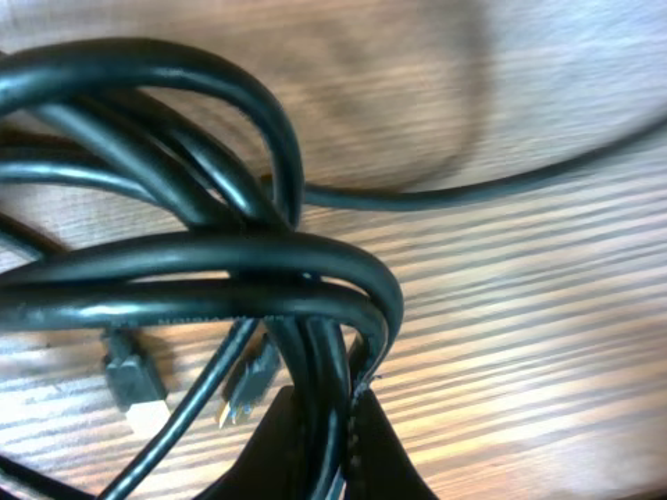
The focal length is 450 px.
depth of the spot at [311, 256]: 0.07 metres.
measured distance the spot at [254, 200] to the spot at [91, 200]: 0.07 metres.
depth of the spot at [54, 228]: 0.12 metres.
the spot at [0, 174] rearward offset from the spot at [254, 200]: 0.02 metres.
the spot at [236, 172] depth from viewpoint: 0.08 metres.
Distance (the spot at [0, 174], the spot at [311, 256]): 0.08 metres.
